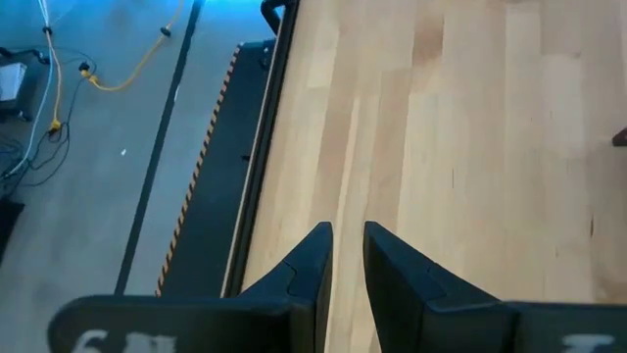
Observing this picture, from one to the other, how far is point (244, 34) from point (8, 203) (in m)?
1.99

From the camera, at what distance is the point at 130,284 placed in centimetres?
169.3

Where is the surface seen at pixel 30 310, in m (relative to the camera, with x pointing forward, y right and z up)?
(1.891, -1.719, -0.786)

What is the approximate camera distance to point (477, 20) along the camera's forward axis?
0.52 meters

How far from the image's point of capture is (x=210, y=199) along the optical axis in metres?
1.66

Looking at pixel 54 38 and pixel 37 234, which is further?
pixel 54 38

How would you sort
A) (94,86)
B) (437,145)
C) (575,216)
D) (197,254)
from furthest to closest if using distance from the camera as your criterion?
(94,86) > (197,254) > (437,145) > (575,216)

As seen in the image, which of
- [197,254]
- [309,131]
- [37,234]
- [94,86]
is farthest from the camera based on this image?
[94,86]

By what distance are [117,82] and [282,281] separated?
269.0 centimetres

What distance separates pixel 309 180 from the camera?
21.38 inches

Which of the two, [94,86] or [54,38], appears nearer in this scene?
[94,86]

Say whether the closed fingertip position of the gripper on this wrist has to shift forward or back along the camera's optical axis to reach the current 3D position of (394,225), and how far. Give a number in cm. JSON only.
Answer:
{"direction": "forward", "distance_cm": 36.6}

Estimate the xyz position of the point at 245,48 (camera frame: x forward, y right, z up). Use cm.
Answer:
(189.1, -42.5, 78.5)

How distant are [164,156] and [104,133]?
2.002ft

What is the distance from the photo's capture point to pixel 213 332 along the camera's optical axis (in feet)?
0.12

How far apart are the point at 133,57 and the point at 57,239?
4.373 feet

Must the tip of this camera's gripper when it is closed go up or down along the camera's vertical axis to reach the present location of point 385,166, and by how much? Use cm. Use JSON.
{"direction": "up", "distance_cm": 4.0}

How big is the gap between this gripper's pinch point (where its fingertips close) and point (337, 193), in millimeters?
411

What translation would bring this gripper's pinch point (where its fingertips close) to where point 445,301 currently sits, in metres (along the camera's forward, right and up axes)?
(-0.053, 0.013, -0.003)

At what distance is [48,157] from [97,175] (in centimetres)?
57.6

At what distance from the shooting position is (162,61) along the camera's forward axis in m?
2.15

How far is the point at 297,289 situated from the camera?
0.06 metres

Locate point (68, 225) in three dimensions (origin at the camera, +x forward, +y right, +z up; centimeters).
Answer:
(199.6, -158.1, -28.9)

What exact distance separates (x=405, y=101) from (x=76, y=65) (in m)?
2.91

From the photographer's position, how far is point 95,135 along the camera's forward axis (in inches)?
84.94

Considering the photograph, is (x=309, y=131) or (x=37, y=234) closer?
(x=309, y=131)

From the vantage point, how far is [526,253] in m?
0.41
